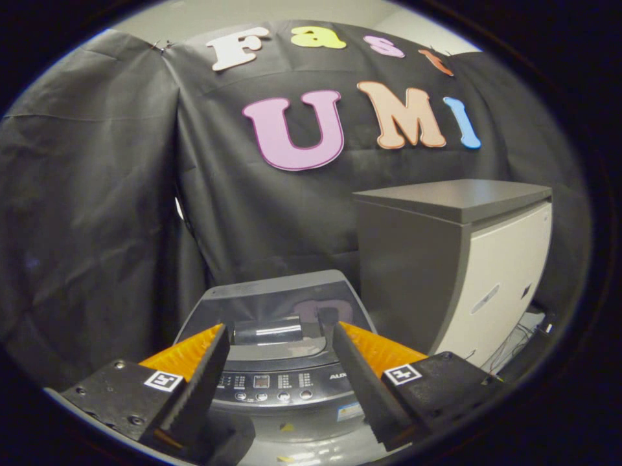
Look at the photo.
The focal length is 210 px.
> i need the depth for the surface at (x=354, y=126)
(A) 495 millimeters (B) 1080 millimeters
(A) 495 millimeters
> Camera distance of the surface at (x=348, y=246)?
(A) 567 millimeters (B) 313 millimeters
(A) 567 millimeters
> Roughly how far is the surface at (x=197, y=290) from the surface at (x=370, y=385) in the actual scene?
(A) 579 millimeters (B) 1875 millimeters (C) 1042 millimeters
(A) 579 millimeters
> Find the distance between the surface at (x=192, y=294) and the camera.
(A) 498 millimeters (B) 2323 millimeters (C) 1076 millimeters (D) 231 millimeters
(A) 498 millimeters
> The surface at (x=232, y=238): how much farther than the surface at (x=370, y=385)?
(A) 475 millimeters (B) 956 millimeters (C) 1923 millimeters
(A) 475 millimeters
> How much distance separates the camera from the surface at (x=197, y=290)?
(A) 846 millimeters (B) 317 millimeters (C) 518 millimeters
(C) 518 millimeters
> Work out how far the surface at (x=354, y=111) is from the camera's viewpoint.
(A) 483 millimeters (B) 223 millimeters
(A) 483 millimeters
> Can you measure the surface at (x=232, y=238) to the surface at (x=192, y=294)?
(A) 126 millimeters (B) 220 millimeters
(B) 220 millimeters
